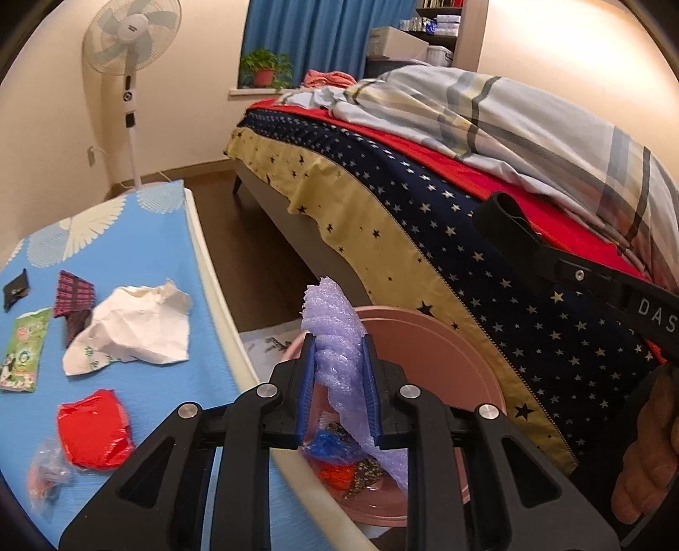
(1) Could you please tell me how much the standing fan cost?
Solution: Sorry, the photo can't show its price.
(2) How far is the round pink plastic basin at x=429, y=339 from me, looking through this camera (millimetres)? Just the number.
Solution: 318
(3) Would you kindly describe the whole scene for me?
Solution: This is a room with a table covered in blue on the left, where crumpled paper and wrappers are scattered, and a bed with layered covers on the right. In front, a dark gripper holds a piece of lilac packing material over a pink basin with some litter in it. A white standing fan, a blue curtain and a potted plant are in the background.
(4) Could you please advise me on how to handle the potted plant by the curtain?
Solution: Hold it by the pot with a steady grip and keep it upright so the soil doesn't spill.
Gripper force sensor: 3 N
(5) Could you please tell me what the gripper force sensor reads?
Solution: It reads 3 N.
